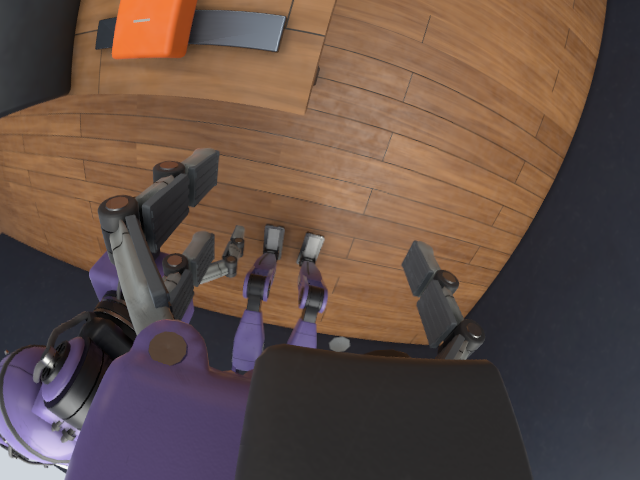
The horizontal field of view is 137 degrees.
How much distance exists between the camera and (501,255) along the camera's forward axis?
1418 millimetres

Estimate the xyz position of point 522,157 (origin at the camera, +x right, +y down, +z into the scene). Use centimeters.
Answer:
(104.9, -42.7, 106.5)

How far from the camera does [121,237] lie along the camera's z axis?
0.210 feet

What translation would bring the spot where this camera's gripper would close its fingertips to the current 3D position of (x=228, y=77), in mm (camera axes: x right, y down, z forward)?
(-116, -209, 137)

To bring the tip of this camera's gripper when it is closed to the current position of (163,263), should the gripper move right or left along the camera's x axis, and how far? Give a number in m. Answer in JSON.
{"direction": "left", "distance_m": 0.080}

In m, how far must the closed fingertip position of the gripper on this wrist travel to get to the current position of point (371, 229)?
1.209

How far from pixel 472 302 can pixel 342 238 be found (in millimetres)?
1104

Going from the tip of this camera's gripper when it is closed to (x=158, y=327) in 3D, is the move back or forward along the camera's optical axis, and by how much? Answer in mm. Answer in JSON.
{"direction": "back", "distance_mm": 111}

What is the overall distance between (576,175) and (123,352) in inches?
70.11

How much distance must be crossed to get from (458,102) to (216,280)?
162.1 cm

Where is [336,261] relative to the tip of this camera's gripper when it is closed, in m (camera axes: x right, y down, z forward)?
(0.093, 0.120, 1.297)

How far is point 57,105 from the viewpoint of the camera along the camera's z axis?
2.863 ft

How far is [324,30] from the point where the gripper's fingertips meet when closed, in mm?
274

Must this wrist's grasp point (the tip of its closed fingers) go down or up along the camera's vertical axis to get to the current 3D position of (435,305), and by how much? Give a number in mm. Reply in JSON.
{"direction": "down", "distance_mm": 35}

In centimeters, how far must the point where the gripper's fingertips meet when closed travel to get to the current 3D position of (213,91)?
28.1

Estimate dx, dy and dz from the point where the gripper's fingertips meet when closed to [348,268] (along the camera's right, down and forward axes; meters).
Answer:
(0.162, 0.161, 1.324)

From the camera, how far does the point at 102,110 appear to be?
0.944 meters

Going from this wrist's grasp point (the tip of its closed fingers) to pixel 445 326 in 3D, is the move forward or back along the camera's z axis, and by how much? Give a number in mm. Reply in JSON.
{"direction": "back", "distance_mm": 46}

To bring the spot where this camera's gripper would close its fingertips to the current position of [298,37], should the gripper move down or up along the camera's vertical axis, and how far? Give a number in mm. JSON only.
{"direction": "up", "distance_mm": 246}

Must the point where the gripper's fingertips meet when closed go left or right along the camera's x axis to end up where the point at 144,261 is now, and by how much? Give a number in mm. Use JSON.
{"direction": "left", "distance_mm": 41}
